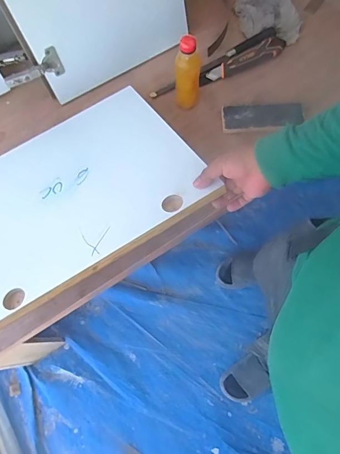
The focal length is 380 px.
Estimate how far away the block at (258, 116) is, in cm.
82.8
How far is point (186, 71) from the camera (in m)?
0.751
